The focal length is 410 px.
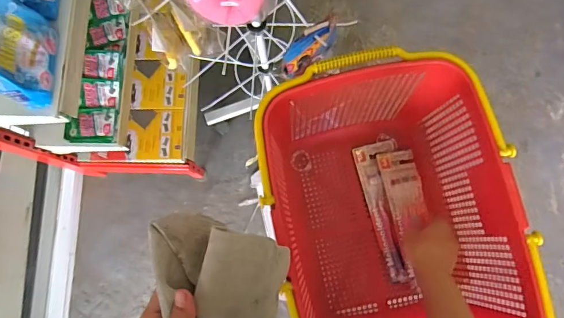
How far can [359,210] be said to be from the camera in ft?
2.361

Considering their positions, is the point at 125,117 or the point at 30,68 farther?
the point at 125,117

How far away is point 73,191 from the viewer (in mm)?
1332

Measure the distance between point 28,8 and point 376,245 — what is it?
0.691 m

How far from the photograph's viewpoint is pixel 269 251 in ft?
1.081

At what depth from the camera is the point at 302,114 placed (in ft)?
4.077

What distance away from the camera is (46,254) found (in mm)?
1291

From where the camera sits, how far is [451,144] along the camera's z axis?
2.264ft

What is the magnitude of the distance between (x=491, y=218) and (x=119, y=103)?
0.796 m

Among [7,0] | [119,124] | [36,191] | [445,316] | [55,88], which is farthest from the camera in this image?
[36,191]

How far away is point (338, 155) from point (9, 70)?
55.0 centimetres

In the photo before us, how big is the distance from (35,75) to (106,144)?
305 millimetres

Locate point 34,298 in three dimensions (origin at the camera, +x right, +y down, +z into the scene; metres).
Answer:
(-0.789, 0.444, 1.255)

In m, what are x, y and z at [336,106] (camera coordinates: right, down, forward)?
(0.155, -0.152, 1.232)

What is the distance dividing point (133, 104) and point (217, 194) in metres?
0.394

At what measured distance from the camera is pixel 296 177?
724 mm

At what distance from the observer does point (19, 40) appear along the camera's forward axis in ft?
2.053

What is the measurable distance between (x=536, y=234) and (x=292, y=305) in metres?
0.300

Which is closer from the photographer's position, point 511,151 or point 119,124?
point 511,151

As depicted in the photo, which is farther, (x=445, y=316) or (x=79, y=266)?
(x=79, y=266)

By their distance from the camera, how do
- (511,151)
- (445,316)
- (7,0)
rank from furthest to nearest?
(7,0), (511,151), (445,316)

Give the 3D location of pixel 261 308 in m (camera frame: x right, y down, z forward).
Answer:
(-0.017, 0.117, 0.321)

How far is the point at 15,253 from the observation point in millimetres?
1198
